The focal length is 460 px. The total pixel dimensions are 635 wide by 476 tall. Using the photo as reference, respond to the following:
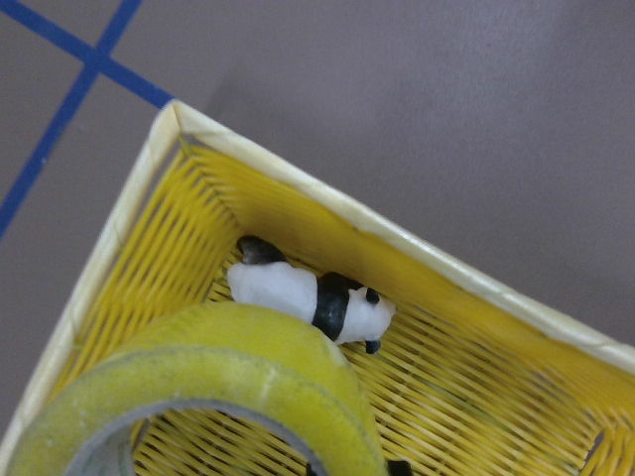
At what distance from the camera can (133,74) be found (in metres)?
0.280

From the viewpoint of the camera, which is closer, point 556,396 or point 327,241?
point 327,241

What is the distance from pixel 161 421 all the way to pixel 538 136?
10.69 inches

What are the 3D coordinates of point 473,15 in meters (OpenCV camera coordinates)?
(0.094, -0.133, 0.274)

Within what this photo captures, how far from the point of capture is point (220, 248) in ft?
0.835

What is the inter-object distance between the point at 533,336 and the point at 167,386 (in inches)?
5.98

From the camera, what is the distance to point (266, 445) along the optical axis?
248mm

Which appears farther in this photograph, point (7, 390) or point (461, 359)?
point (7, 390)

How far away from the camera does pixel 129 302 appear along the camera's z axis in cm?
21.4

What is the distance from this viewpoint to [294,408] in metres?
0.118

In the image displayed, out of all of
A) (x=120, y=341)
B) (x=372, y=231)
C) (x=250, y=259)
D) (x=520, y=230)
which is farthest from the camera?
(x=520, y=230)

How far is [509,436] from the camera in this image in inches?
9.77

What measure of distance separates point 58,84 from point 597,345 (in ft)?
1.042

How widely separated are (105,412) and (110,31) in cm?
24.9

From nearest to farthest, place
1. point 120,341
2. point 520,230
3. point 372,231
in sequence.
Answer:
point 372,231 < point 120,341 < point 520,230

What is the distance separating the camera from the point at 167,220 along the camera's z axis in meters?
0.215

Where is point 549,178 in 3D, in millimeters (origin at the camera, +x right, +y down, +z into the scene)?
(136, -34, 268)

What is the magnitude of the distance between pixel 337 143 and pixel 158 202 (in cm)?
11.5

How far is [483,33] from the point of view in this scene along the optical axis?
274mm

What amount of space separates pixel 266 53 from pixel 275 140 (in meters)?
0.054

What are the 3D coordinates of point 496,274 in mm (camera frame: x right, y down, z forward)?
(104, 22, 267)

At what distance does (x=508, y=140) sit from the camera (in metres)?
0.270

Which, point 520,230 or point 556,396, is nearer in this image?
point 556,396
